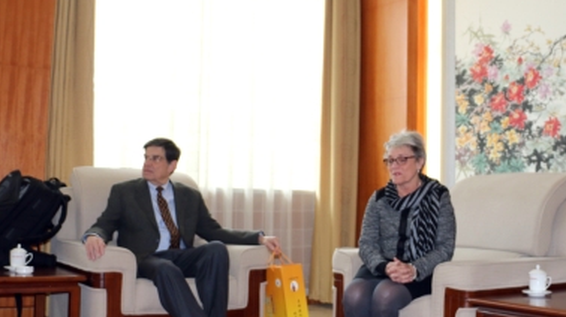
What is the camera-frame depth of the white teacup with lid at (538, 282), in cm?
310.4
